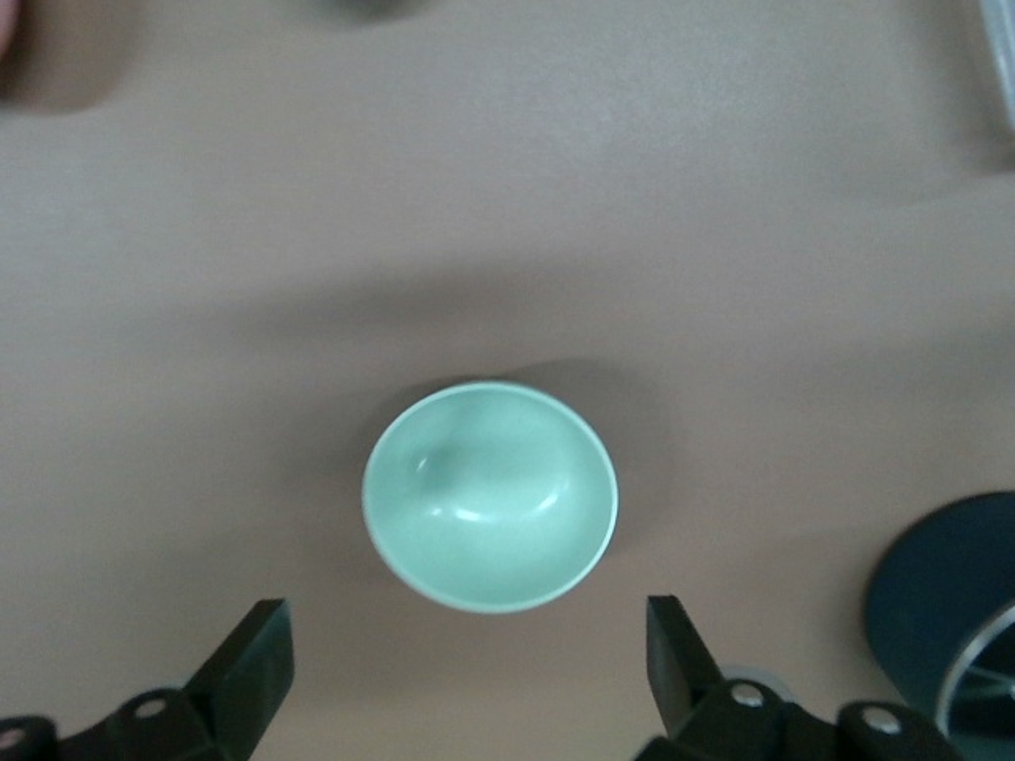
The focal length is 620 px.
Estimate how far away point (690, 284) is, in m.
0.335
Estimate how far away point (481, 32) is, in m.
0.301
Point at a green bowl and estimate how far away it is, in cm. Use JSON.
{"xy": [492, 484], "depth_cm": 37.3}
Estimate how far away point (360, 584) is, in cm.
40.2
